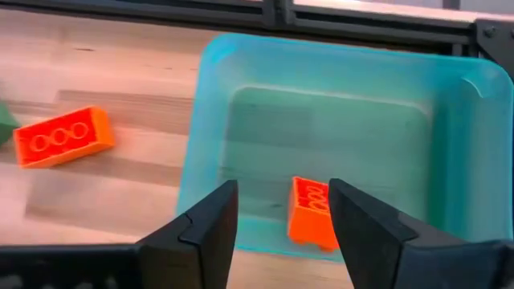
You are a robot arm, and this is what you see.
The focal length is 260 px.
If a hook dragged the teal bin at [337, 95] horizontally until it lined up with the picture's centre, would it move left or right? left
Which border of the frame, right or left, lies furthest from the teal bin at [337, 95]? left
